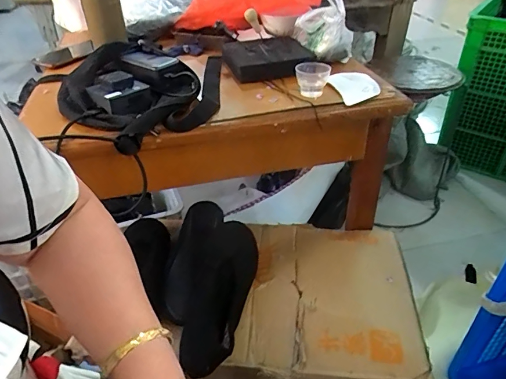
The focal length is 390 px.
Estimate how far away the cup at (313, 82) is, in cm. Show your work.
Edge pixels: (313, 61), (313, 98)
Physical span ≈ 5.9 cm
Span in the image = 98 - 61 = 37 px
Depth = focal length · physical span / span in the image = 390 · 5.9 / 37 = 62.2 cm
